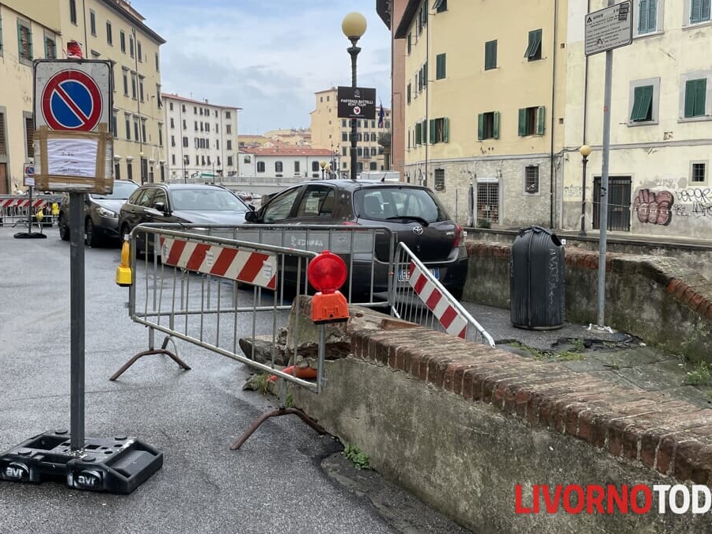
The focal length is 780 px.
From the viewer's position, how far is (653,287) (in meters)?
8.36

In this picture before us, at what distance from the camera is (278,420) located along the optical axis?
5208 millimetres

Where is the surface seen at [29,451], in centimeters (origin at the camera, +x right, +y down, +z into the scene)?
(-179, 101, 415)

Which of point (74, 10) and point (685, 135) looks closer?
point (685, 135)

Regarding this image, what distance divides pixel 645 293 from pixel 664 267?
13.3 inches

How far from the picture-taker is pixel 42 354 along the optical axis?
23.1 feet

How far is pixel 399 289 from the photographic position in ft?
27.0

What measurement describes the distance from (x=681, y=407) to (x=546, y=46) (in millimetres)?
37143

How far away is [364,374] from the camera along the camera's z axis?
4445mm

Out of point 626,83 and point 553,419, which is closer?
point 553,419

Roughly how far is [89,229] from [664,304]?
13608 mm

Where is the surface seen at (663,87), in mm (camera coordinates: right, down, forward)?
(12255, -7187, 32329)

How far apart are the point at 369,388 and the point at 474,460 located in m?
0.96

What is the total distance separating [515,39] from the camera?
39.6 m

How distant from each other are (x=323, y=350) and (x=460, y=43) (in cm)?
4122

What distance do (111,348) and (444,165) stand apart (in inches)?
1559

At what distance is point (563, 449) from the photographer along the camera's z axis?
3.14 m

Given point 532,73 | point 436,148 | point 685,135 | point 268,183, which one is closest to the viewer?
point 685,135

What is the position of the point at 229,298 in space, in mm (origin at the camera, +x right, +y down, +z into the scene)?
(-1289, 321, 7831)

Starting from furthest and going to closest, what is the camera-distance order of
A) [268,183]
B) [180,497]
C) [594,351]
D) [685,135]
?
[268,183]
[685,135]
[594,351]
[180,497]

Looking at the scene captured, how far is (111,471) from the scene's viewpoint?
390cm

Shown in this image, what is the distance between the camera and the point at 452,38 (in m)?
43.9

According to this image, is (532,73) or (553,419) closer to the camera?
(553,419)
